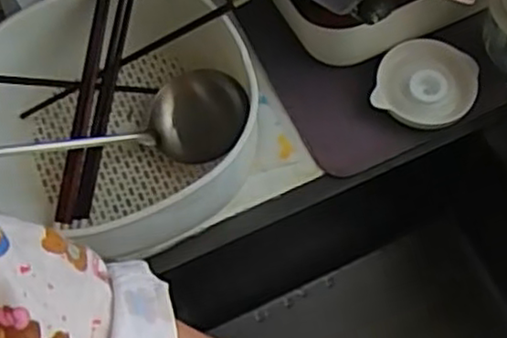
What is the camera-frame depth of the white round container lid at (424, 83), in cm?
66.2
